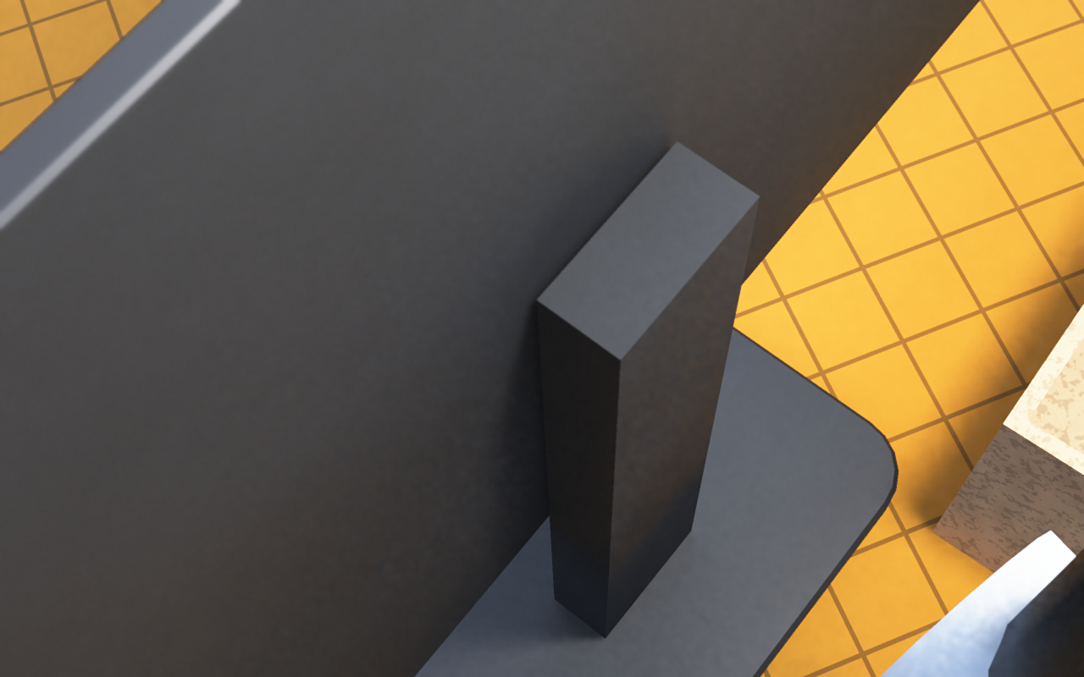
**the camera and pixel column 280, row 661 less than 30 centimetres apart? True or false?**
False.

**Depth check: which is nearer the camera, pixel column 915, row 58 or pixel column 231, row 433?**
Pixel column 231, row 433.

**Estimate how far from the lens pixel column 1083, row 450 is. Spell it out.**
Sixty-six centimetres.

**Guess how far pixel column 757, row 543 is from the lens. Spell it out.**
Sixty-four centimetres.

